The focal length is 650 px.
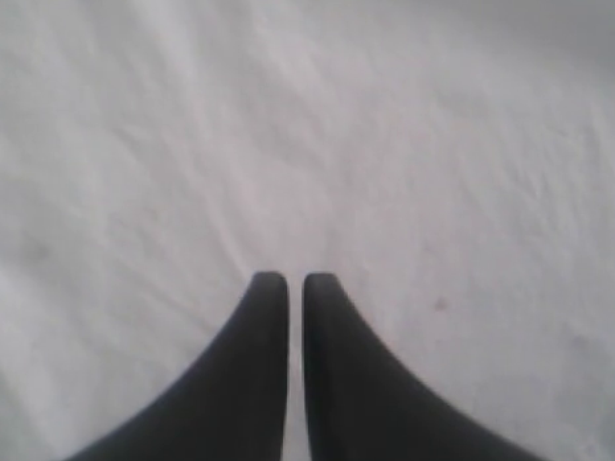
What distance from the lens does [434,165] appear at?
22.4 cm

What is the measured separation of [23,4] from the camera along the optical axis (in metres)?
0.191

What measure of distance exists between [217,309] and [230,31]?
3.52 inches

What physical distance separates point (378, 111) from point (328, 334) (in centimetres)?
13.2

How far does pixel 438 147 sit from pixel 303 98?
0.165ft

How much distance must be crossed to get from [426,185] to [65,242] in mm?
118

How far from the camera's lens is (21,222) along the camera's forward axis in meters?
0.192

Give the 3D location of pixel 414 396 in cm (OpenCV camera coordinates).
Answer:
(1.4, 2.1, 8.4)

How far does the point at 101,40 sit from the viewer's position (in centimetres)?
19.7

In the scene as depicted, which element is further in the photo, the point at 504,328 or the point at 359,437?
the point at 504,328

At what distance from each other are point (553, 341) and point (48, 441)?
0.170 metres

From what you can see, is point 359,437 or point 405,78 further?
point 405,78

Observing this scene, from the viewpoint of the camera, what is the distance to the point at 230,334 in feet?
0.335

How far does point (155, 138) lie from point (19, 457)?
4.01 inches

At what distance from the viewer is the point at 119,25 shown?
0.198m

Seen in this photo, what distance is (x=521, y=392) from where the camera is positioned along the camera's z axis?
23.4 centimetres

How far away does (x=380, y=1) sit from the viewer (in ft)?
0.716

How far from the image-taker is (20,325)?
0.193 m

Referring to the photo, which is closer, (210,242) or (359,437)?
(359,437)

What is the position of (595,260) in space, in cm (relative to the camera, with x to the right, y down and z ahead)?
(10.5, 1.1, 24.0)

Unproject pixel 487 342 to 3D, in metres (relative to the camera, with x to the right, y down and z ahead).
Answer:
(0.062, 0.039, 0.230)
